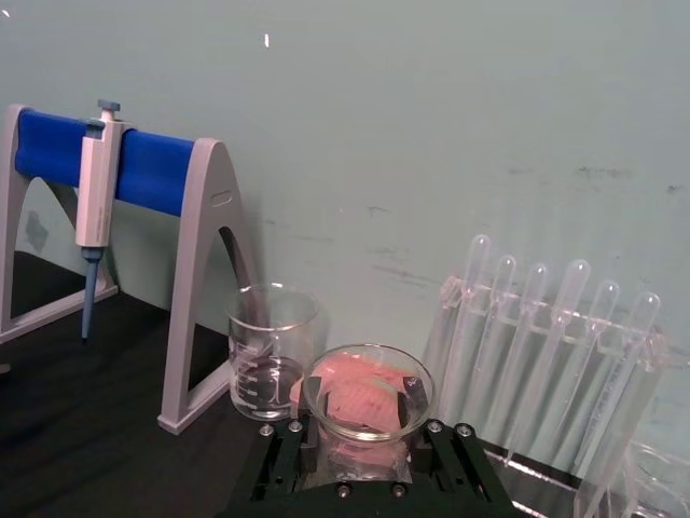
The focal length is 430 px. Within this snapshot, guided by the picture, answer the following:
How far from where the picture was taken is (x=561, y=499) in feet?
1.245

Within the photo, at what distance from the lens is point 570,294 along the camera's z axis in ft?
1.125

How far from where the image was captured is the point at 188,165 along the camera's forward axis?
0.377 m

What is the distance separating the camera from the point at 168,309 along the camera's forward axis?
612 millimetres

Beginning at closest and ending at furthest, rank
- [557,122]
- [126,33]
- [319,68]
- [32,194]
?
[557,122], [319,68], [126,33], [32,194]

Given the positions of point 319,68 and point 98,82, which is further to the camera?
point 98,82

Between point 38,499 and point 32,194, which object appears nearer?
point 38,499

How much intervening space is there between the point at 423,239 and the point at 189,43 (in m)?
0.322

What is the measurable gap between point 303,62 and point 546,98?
21.5 centimetres

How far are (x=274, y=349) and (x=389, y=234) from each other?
15.6cm

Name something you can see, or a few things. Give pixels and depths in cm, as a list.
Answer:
- stand leg (199,280): 38.9 cm

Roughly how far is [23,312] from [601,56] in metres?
0.717

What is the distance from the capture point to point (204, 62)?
44.8 centimetres

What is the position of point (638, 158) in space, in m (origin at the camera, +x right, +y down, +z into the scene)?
(0.213, -0.073, 0.302)

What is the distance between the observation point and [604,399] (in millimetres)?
365

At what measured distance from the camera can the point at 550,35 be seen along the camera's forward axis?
30.2cm

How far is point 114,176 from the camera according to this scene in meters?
0.401

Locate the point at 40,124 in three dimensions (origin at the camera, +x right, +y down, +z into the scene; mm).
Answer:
(-326, -146, 454)
